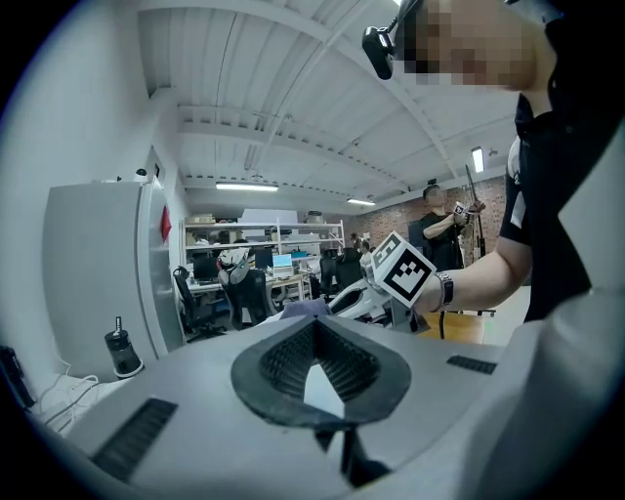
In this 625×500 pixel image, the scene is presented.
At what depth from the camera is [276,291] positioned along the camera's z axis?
10.326ft

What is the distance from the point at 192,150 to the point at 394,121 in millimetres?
3101

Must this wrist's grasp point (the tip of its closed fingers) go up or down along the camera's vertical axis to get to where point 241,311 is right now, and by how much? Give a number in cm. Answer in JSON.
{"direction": "down", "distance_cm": 61.2}

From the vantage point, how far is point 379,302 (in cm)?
18.6

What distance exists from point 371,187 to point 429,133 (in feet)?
8.242

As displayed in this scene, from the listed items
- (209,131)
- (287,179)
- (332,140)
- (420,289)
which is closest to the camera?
(420,289)

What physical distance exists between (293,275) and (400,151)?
3.095 meters

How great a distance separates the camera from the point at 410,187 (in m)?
3.957

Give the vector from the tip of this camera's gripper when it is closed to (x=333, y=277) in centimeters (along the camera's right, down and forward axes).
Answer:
(36.8, 54.2, 253.5)

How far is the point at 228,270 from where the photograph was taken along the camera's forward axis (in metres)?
1.195

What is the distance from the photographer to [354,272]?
1.712 m

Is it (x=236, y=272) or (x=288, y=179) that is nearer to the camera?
(x=236, y=272)

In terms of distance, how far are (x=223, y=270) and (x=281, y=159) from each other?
2.268 m

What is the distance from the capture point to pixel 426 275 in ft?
0.535

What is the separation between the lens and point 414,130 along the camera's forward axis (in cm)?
169.0

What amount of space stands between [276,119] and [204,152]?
1.368 metres

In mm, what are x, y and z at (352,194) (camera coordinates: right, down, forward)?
(1232, -1591, 4443)

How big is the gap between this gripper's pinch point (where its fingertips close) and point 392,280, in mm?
109

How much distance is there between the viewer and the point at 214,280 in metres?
2.338

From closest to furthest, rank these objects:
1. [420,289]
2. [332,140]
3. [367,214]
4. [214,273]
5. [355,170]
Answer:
[420,289], [332,140], [214,273], [355,170], [367,214]

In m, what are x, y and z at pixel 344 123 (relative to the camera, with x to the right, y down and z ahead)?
(0.439, -1.710, 1.708)

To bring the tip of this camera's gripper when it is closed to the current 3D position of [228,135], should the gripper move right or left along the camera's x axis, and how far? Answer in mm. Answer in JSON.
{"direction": "left", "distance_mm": 1090}

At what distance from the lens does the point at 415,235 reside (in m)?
3.810

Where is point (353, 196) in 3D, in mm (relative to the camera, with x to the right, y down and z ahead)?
(1275, -1545, 4494)

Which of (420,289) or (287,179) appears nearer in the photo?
(420,289)

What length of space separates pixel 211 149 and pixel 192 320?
8.236 feet

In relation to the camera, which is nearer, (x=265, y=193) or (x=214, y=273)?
(x=214, y=273)
